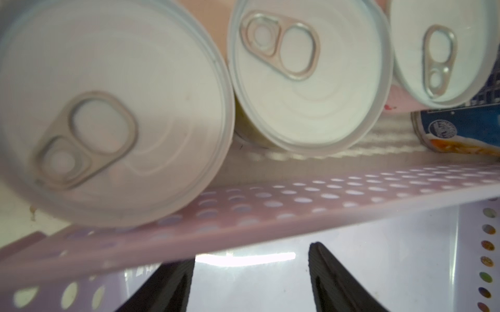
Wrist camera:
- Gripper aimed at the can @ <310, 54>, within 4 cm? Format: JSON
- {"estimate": false}
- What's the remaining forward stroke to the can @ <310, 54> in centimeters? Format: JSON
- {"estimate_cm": 2.0}
